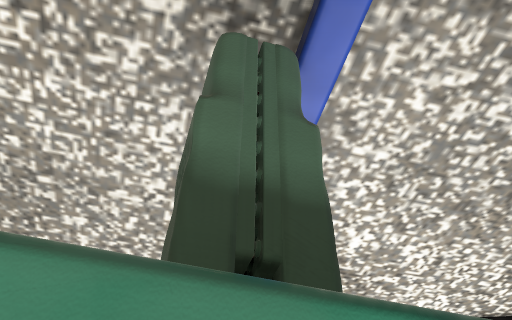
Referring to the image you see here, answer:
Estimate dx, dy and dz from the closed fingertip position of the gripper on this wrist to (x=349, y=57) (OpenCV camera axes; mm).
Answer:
(32, 5, 2)

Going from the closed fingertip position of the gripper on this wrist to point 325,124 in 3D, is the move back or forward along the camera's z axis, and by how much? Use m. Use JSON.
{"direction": "forward", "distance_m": 0.021}

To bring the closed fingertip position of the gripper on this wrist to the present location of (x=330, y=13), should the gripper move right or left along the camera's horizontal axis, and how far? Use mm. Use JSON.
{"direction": "right", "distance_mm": 22}

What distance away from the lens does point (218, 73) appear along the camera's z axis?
0.104 m

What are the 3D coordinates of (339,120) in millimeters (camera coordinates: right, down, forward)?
(30, -14, 161)

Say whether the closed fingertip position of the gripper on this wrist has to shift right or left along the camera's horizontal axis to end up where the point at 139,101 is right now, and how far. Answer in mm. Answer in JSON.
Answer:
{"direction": "left", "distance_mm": 40}

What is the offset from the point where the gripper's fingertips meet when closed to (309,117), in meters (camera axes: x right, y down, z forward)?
(0.020, 0.024, 0.007)

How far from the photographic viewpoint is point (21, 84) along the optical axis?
0.152 metres

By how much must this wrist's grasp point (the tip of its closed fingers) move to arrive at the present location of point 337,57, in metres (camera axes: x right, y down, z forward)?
(0.026, 0.008, -0.009)

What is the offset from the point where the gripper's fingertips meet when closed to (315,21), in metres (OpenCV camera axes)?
(0.018, -0.001, -0.016)

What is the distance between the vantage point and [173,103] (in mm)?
157

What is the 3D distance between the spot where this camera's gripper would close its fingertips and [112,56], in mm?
45

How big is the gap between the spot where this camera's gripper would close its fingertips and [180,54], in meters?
0.023

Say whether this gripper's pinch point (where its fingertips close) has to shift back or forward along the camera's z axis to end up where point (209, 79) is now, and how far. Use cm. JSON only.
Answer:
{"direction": "back", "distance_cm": 3.4}

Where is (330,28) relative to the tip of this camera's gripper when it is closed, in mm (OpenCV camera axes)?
(23, 1, -16)

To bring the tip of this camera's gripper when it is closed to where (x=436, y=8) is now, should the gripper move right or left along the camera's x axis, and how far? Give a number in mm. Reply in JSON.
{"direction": "right", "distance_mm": 55}

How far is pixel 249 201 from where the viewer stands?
7.7cm

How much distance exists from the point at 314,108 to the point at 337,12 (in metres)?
0.033
